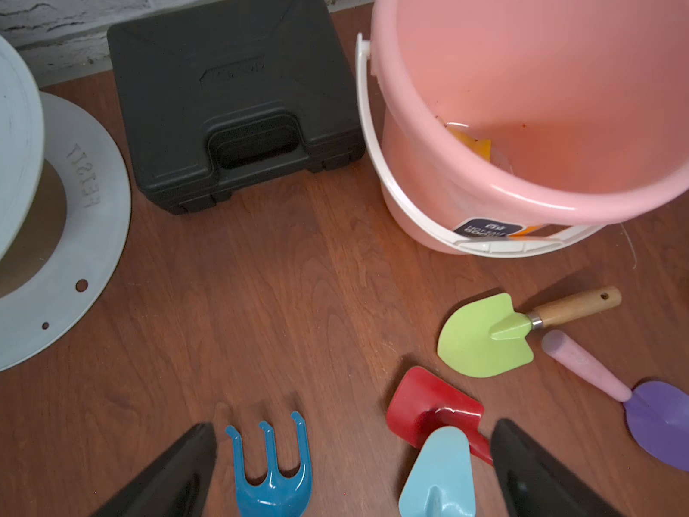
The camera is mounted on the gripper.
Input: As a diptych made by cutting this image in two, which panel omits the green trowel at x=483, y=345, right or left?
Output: left
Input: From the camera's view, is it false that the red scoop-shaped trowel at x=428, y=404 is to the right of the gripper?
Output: no
